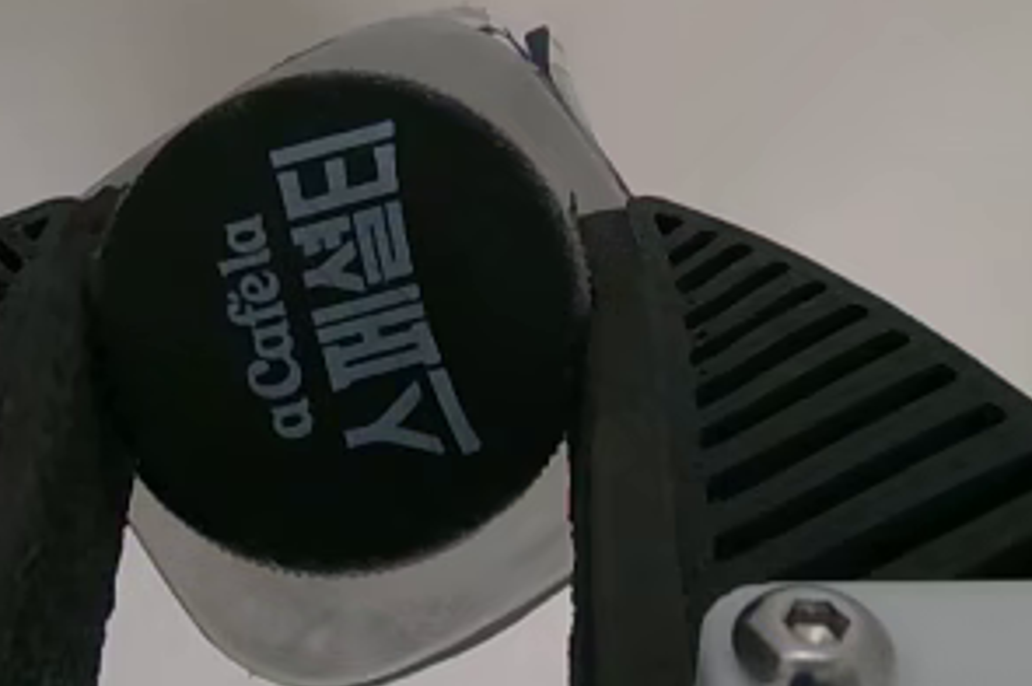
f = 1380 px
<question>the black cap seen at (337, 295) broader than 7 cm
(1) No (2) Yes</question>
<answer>(1) No</answer>
